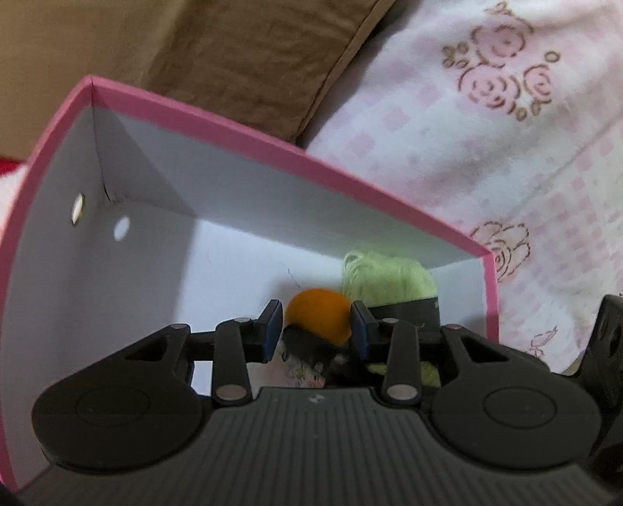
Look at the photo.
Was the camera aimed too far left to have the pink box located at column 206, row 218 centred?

No.

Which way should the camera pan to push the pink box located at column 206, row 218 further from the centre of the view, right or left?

Right.

